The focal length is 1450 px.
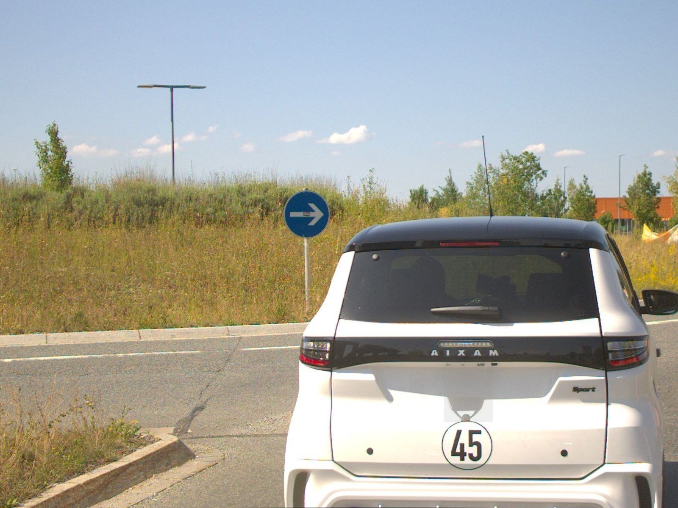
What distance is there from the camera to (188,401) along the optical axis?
11.1 metres

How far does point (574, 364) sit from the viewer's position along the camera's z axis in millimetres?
5398

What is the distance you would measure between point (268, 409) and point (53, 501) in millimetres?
3614

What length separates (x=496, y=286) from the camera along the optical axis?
547 cm

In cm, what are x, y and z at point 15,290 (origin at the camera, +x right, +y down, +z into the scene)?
(-422, 47, 1896)

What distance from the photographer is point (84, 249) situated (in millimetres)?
20883

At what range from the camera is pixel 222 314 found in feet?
58.1

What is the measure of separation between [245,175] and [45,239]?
5.26 meters

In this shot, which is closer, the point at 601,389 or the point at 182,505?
the point at 601,389

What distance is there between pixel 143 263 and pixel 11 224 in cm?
235

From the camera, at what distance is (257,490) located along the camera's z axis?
778 centimetres

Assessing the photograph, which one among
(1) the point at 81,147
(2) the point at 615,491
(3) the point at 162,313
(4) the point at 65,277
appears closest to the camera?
(2) the point at 615,491

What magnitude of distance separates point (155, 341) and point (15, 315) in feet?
6.68

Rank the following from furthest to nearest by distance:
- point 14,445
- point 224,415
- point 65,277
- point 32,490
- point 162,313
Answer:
point 65,277 > point 162,313 > point 224,415 > point 14,445 > point 32,490

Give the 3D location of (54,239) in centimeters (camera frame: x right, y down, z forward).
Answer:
(-410, -21, 2100)

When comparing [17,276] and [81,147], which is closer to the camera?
[17,276]

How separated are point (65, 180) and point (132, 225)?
5.22 m

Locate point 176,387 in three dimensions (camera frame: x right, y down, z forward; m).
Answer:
(-1.34, 1.10, 12.05)

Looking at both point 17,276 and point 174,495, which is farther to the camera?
point 17,276

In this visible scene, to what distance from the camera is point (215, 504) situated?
7484mm

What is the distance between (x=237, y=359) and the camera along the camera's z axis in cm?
1401

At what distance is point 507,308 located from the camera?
17.8ft

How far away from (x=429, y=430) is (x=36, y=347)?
10609 mm
